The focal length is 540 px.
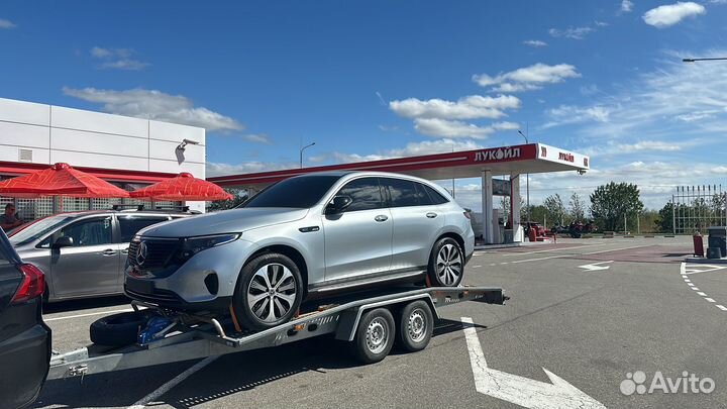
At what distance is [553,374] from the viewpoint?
18.6 ft

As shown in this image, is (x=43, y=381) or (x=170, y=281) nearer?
(x=43, y=381)

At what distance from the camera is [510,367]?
233 inches

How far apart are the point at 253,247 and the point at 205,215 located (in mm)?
857

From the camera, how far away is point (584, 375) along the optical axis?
18.6ft

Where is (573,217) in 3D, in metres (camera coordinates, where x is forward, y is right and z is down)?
(66.50, 25.88, 1.62)

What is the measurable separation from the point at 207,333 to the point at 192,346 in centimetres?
17

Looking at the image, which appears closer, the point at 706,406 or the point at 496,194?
the point at 706,406

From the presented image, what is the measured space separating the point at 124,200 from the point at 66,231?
1371 centimetres

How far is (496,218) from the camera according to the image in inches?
1176

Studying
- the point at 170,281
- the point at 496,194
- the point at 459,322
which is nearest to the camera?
the point at 170,281

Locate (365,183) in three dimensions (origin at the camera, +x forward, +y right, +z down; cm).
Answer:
(648, 2, -26)

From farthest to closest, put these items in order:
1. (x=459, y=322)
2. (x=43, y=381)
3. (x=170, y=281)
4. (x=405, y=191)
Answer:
(x=459, y=322) > (x=405, y=191) > (x=170, y=281) > (x=43, y=381)

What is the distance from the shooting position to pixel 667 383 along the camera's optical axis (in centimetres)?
543

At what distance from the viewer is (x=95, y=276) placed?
28.5 feet

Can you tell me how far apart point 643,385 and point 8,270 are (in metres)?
5.61

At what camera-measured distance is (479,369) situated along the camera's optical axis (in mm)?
5816

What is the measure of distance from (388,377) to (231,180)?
35.6 metres

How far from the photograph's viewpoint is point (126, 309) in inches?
357

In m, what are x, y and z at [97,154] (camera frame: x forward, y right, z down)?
(19.92, -9.84, -1.87)

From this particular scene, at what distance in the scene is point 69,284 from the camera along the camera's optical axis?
332 inches

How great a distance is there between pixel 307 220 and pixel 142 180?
17542 mm

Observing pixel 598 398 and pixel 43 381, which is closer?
pixel 43 381
